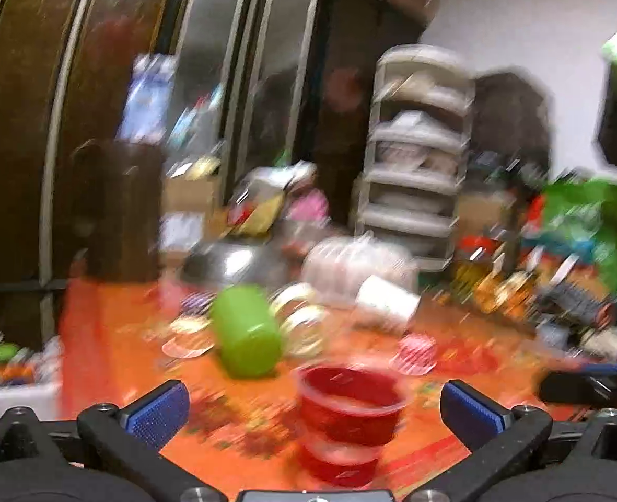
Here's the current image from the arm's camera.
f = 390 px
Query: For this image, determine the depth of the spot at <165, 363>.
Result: 14.7 inches
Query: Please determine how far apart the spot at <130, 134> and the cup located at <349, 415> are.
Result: 45.6 inches
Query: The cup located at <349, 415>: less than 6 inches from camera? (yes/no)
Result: No
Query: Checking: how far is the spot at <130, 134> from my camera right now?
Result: 42.8 inches
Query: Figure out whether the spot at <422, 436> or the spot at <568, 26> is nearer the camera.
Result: The spot at <422, 436>
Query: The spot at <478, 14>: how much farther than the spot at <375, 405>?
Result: 50.5 inches
